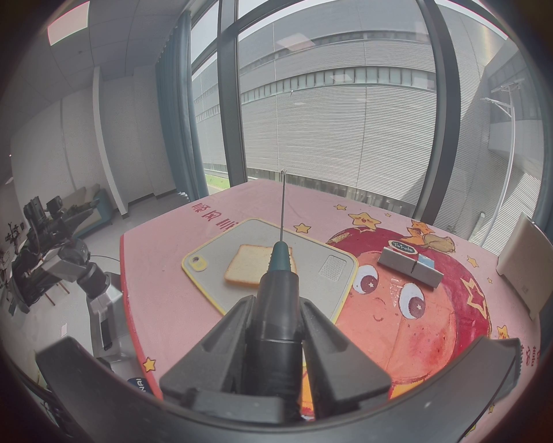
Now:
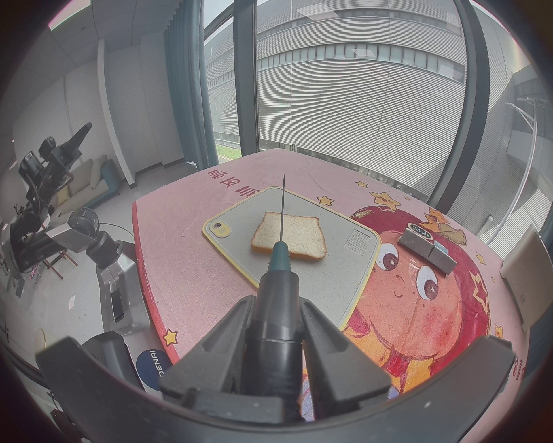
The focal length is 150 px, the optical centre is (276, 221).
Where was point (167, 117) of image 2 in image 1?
[159, 149]
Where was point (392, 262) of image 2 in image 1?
[371, 284]
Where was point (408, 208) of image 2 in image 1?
[389, 225]
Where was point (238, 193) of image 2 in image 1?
[218, 226]
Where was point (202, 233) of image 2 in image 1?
[181, 267]
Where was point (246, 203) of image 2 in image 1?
[224, 236]
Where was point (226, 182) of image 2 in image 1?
[207, 216]
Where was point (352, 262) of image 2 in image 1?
[326, 289]
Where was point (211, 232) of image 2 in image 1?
[189, 266]
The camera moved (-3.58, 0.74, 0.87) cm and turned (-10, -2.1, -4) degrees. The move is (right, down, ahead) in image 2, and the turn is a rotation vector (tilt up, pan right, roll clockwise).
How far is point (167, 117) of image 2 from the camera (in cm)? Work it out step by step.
Match in image 1: (159, 149)
Lens distortion: too large to triangulate
Depth ≈ 185.8 cm
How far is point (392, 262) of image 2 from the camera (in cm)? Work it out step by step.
Match in image 1: (371, 284)
Lens distortion: too large to triangulate
Depth ≈ 19.1 cm
